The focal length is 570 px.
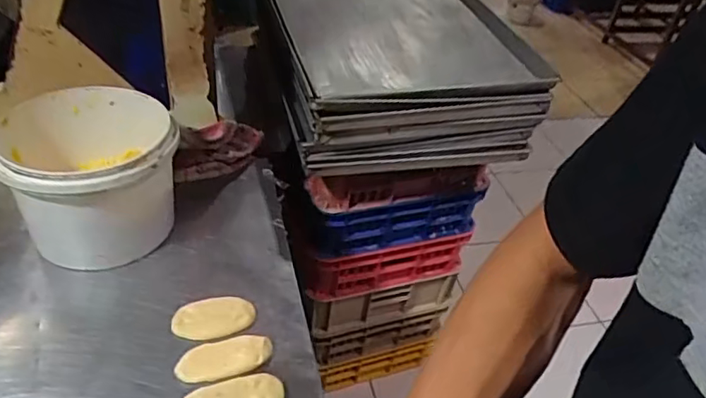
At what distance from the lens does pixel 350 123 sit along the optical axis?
37.24 inches

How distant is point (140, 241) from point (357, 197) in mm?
498

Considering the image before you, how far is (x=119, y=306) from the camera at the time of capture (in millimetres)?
703

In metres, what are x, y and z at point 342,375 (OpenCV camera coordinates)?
(-0.028, 0.471, 1.524)

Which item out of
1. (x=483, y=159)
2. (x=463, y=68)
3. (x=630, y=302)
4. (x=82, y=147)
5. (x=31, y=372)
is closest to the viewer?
(x=630, y=302)

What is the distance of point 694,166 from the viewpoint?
0.268 m

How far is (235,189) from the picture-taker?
900 millimetres

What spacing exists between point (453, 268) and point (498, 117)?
473mm

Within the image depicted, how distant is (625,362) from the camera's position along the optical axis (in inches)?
12.17

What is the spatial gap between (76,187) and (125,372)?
0.712 ft

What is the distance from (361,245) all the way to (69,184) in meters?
0.699

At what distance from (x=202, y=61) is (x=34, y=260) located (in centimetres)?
37.0

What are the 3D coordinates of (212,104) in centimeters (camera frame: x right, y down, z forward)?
(-22.7, -15.4, 90.9)

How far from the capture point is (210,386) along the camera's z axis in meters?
0.621

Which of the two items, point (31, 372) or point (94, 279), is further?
point (94, 279)

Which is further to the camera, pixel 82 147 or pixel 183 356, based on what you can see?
pixel 82 147

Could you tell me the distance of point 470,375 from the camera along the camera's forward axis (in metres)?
0.408

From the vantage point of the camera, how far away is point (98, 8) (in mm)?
789

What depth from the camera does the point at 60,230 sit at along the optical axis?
0.748 metres

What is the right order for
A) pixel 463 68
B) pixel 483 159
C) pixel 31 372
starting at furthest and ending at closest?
pixel 463 68, pixel 483 159, pixel 31 372

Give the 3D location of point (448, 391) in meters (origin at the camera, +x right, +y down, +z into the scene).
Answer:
(0.068, 0.137, 0.408)

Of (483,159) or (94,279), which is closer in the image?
(94,279)

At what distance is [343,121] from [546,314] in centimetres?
58.4
